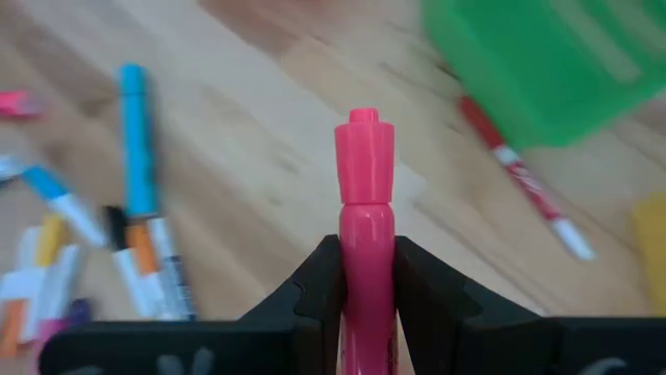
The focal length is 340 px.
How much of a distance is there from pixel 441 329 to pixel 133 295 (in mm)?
237

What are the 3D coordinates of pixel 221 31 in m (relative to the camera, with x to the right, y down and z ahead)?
(-0.094, -0.131, 0.279)

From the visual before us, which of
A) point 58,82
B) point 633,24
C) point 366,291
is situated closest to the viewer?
point 366,291

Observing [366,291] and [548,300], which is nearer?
[366,291]

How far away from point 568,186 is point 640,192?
0.155 ft

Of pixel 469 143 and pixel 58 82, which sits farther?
pixel 58 82

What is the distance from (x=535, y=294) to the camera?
8.79 inches

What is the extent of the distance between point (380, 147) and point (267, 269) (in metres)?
0.17

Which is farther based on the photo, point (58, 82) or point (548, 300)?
point (58, 82)

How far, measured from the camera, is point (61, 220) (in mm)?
250

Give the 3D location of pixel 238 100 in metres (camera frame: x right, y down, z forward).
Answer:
(-0.075, -0.070, 0.265)

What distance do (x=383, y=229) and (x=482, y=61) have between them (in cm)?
16.6

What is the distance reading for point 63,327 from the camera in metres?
0.23

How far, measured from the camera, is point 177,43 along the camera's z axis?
27.9 cm

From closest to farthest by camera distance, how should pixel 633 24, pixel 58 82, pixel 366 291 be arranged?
pixel 366 291 → pixel 633 24 → pixel 58 82

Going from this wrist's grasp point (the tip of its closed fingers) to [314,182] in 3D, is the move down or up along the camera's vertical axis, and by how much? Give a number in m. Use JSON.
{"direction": "up", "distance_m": 0.023}

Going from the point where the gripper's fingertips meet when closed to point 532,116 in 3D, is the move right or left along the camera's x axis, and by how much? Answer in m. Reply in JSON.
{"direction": "right", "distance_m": 0.106}

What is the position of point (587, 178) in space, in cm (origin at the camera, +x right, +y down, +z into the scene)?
(17.9, -0.8, 23.6)

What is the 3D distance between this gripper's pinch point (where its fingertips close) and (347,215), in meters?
0.02

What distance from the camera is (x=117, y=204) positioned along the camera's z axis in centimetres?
25.4

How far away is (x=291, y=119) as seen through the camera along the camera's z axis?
25.9 centimetres

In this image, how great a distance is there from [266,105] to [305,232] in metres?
0.10

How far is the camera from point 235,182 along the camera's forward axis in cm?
25.2

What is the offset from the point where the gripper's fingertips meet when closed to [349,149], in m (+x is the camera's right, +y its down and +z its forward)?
(-0.006, -0.030, -0.012)

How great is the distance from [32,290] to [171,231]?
10.2 centimetres

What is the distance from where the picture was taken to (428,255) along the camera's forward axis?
89mm

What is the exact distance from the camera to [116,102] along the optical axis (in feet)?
0.89
